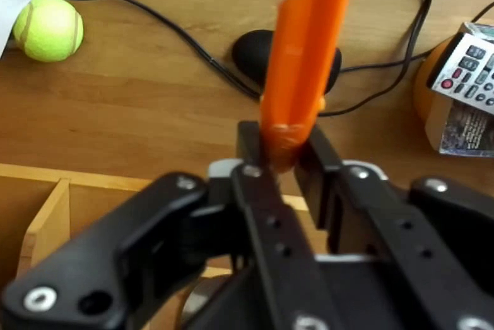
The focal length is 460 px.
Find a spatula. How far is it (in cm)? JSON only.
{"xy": [312, 14], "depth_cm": 12.4}
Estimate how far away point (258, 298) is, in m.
0.08
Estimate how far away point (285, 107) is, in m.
0.14
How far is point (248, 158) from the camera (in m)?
0.14
